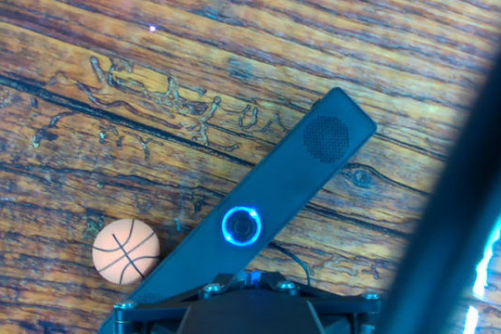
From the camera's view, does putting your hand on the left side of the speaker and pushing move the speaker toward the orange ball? no
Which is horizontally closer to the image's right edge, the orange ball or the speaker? the speaker
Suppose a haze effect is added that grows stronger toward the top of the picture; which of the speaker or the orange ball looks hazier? the speaker
